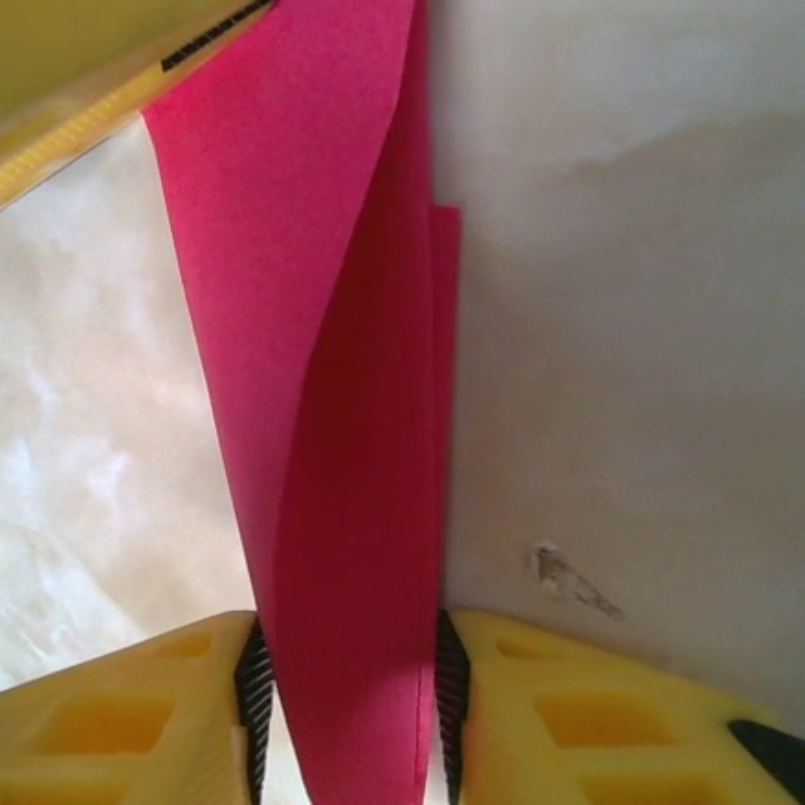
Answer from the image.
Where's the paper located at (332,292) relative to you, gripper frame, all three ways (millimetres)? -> It needs 3 mm to the left, 44 mm up and 10 mm forward.
